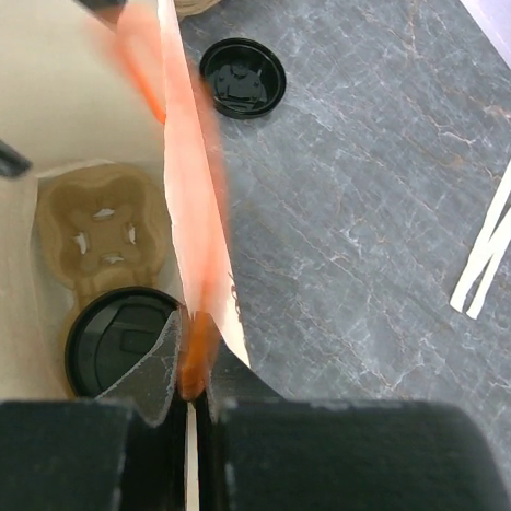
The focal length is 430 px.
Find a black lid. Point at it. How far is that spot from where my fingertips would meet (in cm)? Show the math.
Where the fingertips would meet: pixel (192, 323), depth ~ 14.9 cm
Black lid: pixel (242, 71), depth ~ 44.8 cm
Ahead = object depth - fingertip depth = 44.8 - 14.9 = 29.9 cm
Right of the fingertips ~ 4.8 cm
Down from the fingertips ~ -22.3 cm
Distance = sqrt(ahead**2 + right**2 + down**2) = sqrt(29.9**2 + 4.8**2 + (-22.3)**2) = 37.6 cm
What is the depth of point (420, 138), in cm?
47.2
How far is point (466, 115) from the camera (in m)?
0.485
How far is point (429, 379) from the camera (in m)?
0.428
